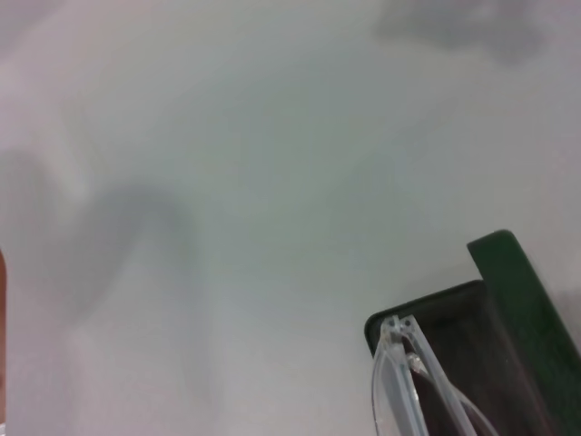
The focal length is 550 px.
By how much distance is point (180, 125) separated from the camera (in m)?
0.328

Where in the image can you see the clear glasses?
(398, 382)

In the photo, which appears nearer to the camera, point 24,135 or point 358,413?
point 358,413

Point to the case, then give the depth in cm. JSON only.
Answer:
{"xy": [510, 273], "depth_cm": 18.6}

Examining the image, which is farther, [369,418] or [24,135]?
[24,135]

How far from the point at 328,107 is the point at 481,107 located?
0.084 m

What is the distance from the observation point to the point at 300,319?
270mm

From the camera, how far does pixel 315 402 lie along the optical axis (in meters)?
0.253

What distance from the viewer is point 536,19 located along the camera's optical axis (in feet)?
1.041

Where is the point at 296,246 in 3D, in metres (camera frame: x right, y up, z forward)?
(0.000, -0.014, 0.285)

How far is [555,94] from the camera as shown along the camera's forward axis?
0.970 feet

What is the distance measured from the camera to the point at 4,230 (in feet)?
1.055

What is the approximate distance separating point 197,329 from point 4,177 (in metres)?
0.164

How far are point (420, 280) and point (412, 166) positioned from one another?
0.063 m

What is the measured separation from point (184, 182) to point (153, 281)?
0.059m

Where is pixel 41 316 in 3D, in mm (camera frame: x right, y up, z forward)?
(-135, -51, 293)

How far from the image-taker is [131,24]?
0.371 meters

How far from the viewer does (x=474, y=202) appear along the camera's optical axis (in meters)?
0.279
